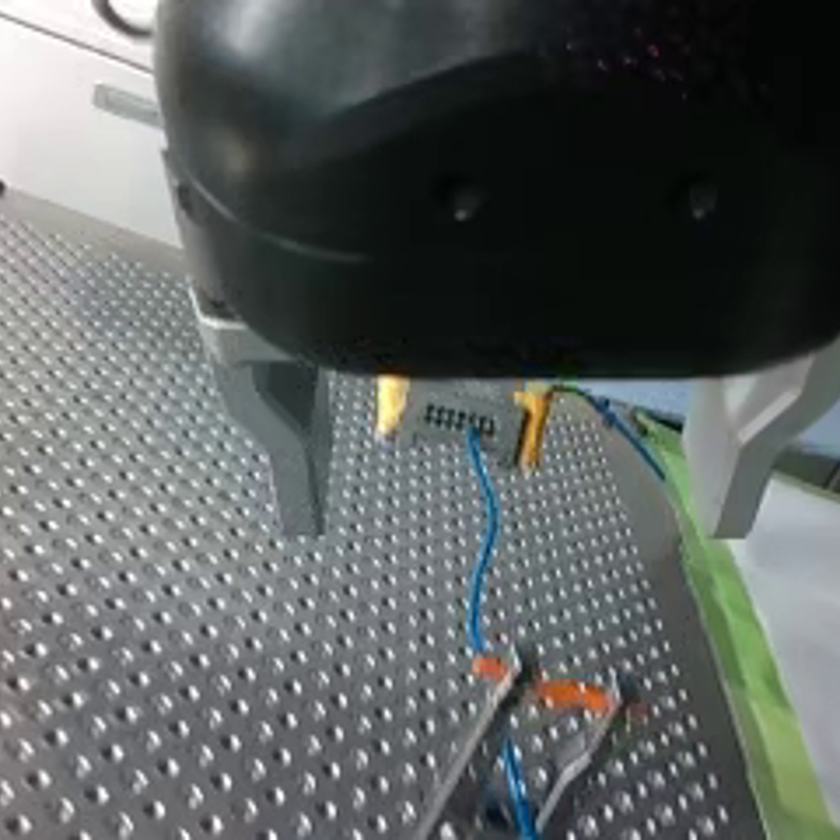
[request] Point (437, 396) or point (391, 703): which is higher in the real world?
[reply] point (437, 396)
